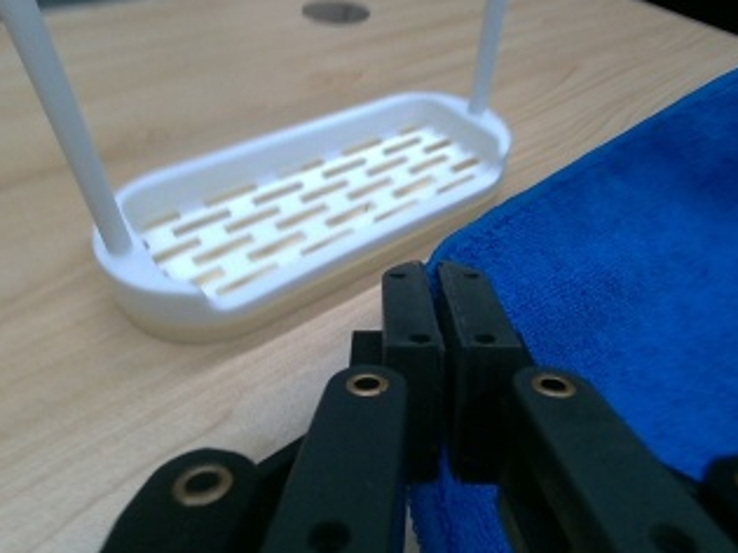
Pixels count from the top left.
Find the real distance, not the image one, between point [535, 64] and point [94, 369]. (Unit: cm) About 30.8 cm.
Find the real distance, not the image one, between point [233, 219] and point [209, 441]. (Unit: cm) About 8.2 cm.
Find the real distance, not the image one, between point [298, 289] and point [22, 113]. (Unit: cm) About 19.0 cm.
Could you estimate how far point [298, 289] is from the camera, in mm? About 171 mm from the camera.
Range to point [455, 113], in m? Point [455, 113] sits about 0.228 m away.
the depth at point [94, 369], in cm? The depth is 15.8 cm.
